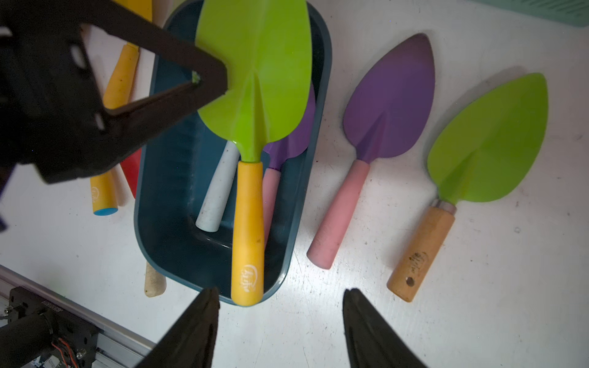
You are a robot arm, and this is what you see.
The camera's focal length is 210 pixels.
The gripper must shift which way to line up with the green yellow-handled shovel @ (255,79), left or right?
A. left
B. right
A.
can u tell if the wooden-handled shovel @ (488,142) is left or right of gripper
A. left
B. right
B.
fingertips to the wooden-handled shovel @ (488,142), forward component along the approach axis only?
A. 6.5 cm
B. 11.7 cm
B.
Where does the storage box @ (165,204) sit laterally compared with the fingertips?
A. left: 13.9 cm
B. right: 13.9 cm
A.
